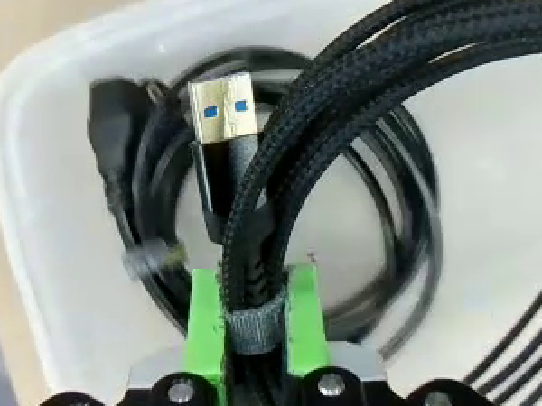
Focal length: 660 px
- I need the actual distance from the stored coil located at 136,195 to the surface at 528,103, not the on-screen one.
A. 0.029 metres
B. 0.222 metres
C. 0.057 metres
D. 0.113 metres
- B
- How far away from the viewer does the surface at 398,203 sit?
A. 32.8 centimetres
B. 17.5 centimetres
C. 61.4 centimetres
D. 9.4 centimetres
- A
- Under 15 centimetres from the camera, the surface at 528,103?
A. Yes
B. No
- B
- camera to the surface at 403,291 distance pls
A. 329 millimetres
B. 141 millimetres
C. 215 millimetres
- A
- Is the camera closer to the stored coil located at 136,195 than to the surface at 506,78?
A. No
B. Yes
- B
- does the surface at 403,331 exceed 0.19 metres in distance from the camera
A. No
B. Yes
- B
